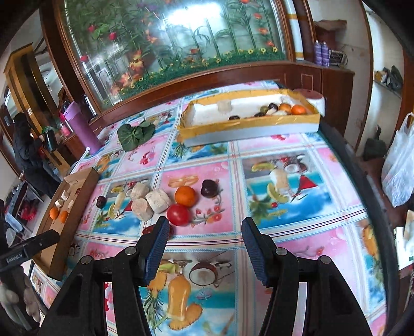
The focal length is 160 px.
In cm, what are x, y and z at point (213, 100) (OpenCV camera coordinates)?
(2.6, -22.3, 41.5)

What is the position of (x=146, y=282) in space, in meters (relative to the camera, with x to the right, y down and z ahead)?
(-0.028, 0.050, 0.060)

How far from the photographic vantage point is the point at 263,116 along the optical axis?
31.7cm

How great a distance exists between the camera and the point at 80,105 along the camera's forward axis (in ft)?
3.815

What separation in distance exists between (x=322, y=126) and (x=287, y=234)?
247 mm

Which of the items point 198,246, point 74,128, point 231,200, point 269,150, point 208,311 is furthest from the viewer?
point 74,128

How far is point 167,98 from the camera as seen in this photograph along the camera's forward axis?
1.166 meters

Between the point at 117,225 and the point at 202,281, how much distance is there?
0.582ft

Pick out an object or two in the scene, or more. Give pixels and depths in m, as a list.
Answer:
- dark plum (209,188): 0.222 m
- dark date (101,202): 0.280 m
- tomato (178,215): 0.199 m
- yellow-rimmed box (248,128): 0.278 m

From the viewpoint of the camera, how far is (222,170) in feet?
0.855

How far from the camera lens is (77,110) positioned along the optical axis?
1.307ft

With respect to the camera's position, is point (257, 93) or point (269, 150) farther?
point (257, 93)

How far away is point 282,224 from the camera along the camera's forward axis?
17.4 centimetres

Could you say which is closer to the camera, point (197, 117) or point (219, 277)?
point (219, 277)

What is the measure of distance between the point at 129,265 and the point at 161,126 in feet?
1.474

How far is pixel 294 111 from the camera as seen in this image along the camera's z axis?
293 mm

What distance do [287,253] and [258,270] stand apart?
18 mm

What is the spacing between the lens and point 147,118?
515 millimetres
